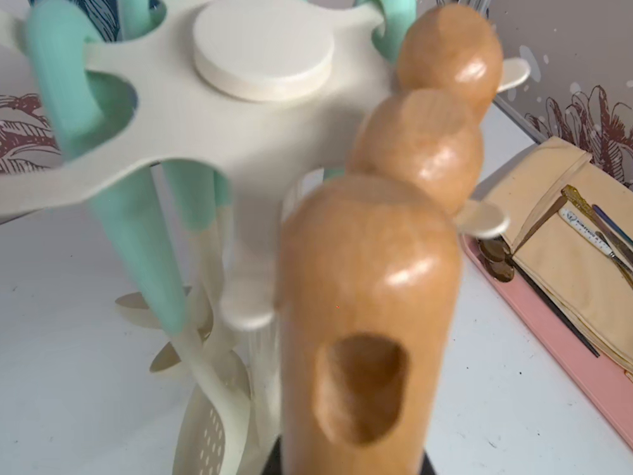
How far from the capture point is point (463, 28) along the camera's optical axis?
0.072 m

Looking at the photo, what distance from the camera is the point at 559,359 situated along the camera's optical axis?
19.01 inches

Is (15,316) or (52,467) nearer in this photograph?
(52,467)

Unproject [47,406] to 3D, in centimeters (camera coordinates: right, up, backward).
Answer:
(-24.4, -14.3, -41.8)

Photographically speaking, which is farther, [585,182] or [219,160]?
[585,182]

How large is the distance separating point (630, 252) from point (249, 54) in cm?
65.9

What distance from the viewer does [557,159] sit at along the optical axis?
626mm

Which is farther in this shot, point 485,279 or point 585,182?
point 585,182

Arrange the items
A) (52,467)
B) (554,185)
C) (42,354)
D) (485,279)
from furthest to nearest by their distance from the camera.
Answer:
1. (554,185)
2. (485,279)
3. (42,354)
4. (52,467)

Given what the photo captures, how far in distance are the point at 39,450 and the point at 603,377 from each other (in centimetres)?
57.4

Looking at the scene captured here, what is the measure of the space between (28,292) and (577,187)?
71.6 centimetres

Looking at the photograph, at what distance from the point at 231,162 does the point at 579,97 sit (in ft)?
2.495

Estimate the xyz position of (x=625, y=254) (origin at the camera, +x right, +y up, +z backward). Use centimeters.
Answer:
(42.5, -2.1, -56.5)

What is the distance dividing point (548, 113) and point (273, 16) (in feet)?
2.560

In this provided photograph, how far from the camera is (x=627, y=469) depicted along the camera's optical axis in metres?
0.438

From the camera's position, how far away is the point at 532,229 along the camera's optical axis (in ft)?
1.866

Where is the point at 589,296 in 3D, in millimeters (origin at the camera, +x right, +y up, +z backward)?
(348, -68, -528)

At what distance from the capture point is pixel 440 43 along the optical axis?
7.2 centimetres

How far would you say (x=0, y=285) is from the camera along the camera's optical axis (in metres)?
0.469

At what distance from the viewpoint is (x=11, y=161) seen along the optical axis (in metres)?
0.512

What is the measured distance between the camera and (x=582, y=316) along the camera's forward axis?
512 millimetres

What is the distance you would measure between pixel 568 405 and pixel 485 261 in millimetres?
170

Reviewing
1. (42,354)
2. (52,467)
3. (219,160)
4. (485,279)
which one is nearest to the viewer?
(219,160)
